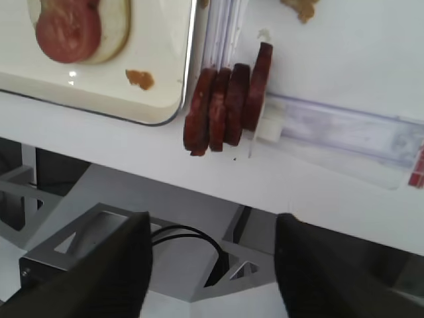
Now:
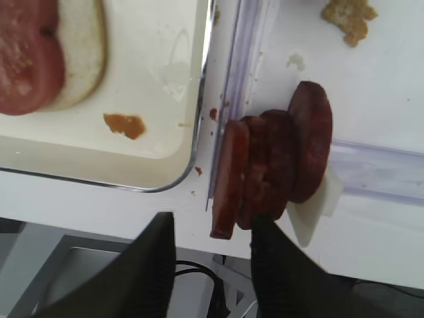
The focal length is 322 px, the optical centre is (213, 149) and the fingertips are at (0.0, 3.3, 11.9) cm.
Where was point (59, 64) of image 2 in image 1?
[97, 29]
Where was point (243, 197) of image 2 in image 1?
[207, 117]
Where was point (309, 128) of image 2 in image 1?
[254, 69]
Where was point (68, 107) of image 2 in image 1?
[101, 62]
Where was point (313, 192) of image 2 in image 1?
[258, 119]
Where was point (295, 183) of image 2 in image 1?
[243, 108]
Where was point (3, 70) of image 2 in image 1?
[61, 30]
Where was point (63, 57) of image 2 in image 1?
[101, 25]
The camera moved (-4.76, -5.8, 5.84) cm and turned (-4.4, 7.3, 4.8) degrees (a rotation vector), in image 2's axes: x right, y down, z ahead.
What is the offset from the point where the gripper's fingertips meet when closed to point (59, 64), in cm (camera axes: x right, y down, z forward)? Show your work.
In image 1: (97, 29)
Lens distortion: small
Corrected for the turn = (97, 29) rotated by (4.4, -7.3, -4.8) degrees = (31, 5)
Disparity in y = 5 - 64 = -59 px
Pixels from centre = 5 - 149 = -144 px
Depth = (focal length * move down - pixels from centre * move ahead) / disparity = (322 * (-5.8) - (-144) * 5.84) / (-59) = (-1867.6 - (-840.96)) / (-59) = -1026.64 / (-59) = 17.4 cm
Right of the camera = (x - centre x) * depth / focal length = (59 - 213) * 17.4 / 322 = -8.3 cm
Down from the camera = (y - centre y) * depth / focal length = (64 - 149) * 17.4 / 322 = -4.6 cm
Offset = (right, down, depth) - fingertips = (-8.3, -4.6, 17.4) - (0.0, 3.3, 11.9) = (-8.3, -7.9, 5.5) cm
Is that point where the fingertips would close? no
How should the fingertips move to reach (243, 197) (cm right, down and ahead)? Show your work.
In image 1: (207, 117)
Lens distortion: small
Corrected for the turn = (207, 117) rotated by (4.4, -7.3, -4.8) degrees = (162, 94)
Disparity in y = 94 - 197 = -103 px
Pixels from centre = 94 - 149 = -55 px
Depth = (focal length * move down - pixels from centre * move ahead) / disparity = (322 * (-5.8) - (-55) * 5.84) / (-103) = (-1867.6 - (-321.2)) / (-103) = -1546.4 / (-103) = 15.0 cm
Right of the camera = (x - centre x) * depth / focal length = (243 - 213) * 15.0 / 322 = 1.4 cm
Down from the camera = (y - centre y) * depth / focal length = (197 - 149) * 15.0 / 322 = 2.2 cm
Offset = (right, down, depth) - fingertips = (1.4, 2.2, 15.0) - (0.0, 3.3, 11.9) = (1.4, -1.1, 3.1) cm
Is that point where the fingertips would close? no
